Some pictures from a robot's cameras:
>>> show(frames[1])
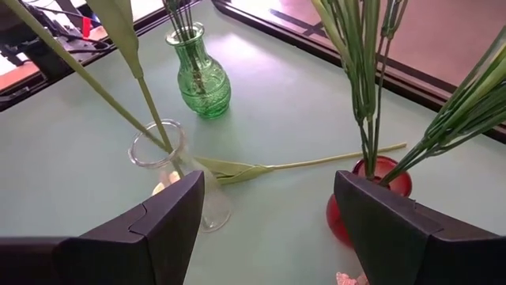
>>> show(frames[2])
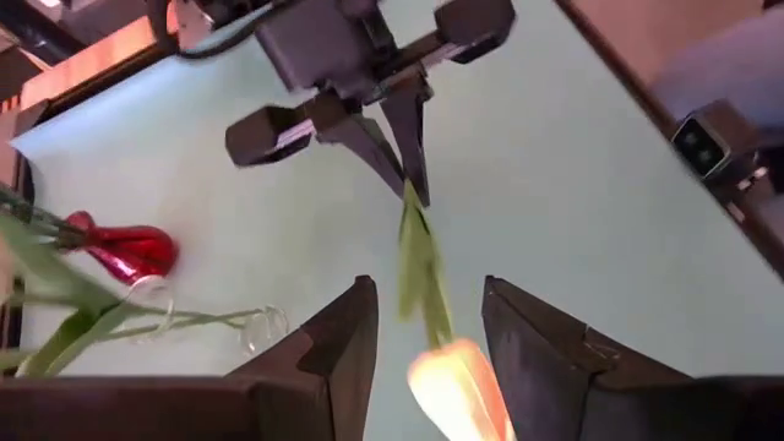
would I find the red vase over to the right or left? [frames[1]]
Right.
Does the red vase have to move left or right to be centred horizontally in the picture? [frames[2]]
Right.
